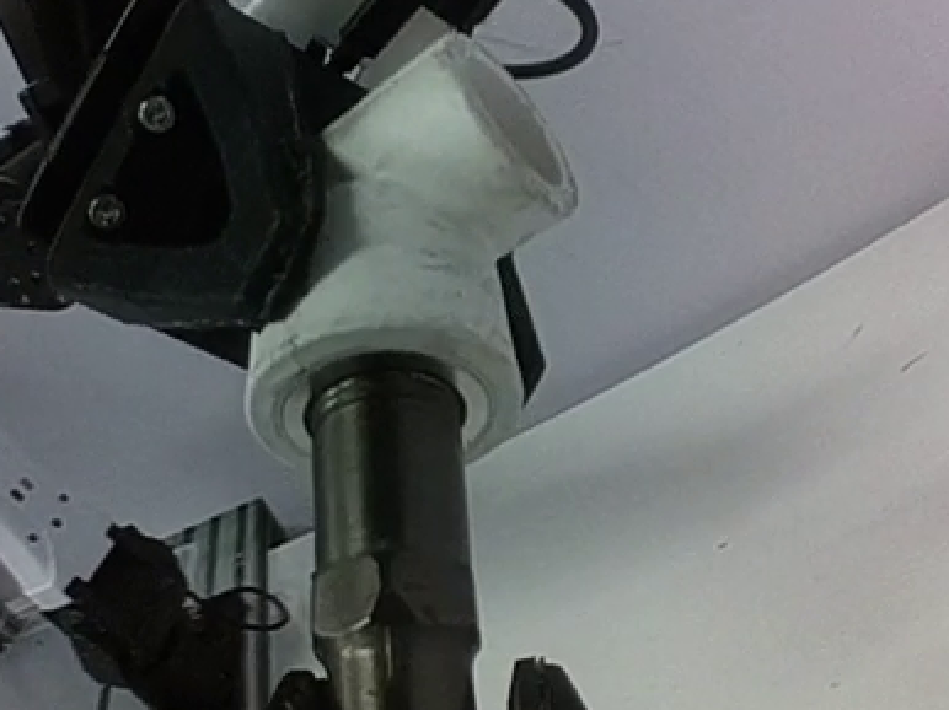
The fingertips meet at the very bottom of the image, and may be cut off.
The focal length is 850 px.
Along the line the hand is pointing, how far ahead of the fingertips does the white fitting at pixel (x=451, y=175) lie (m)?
Still 0.05 meters.
